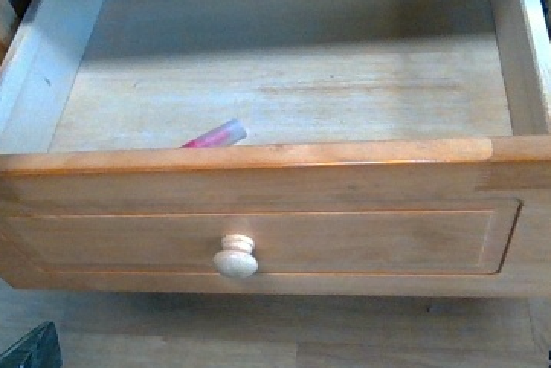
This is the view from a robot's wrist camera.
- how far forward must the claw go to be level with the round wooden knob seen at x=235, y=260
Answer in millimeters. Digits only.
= 204
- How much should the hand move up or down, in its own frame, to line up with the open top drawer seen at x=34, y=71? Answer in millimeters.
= down 67
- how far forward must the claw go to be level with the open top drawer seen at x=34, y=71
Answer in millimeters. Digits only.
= 349
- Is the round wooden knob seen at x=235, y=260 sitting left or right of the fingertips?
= left
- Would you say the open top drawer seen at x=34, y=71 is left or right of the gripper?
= left
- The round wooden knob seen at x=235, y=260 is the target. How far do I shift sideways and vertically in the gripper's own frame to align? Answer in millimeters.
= left 15, then down 130
